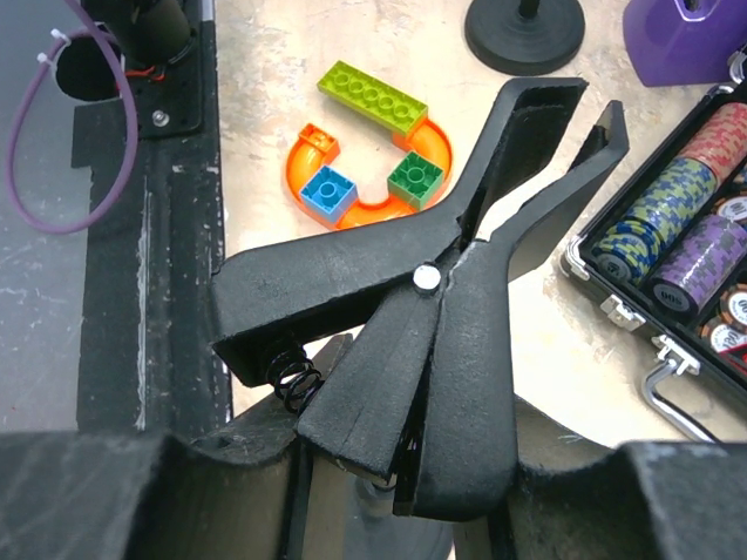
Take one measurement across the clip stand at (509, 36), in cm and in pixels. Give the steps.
Actual size ≈ 10.5 cm
Endpoints: (466, 36), (583, 36)
Apparent size = 583 - 466 = 117 px
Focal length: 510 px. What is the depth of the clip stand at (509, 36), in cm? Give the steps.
Distance = focal length · actual size / apparent size = 510 · 10.5 / 117 = 45.8 cm
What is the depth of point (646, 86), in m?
0.450
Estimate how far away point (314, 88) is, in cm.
46.3
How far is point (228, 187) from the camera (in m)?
0.433
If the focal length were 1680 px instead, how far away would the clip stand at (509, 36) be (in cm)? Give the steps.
Distance = focal length · actual size / apparent size = 1680 · 10.5 / 117 = 150.8 cm
